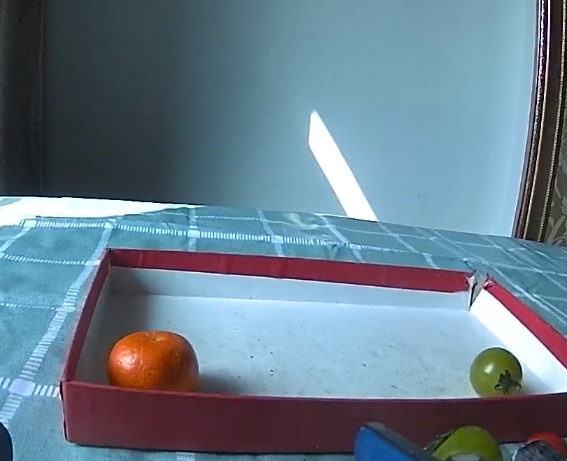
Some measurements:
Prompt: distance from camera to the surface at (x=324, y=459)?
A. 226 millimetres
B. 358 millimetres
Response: A.

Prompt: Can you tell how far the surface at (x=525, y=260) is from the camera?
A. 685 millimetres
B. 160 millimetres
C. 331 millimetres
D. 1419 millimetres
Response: A.

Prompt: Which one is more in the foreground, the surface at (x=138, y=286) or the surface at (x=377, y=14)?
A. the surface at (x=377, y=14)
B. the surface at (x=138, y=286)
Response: B.

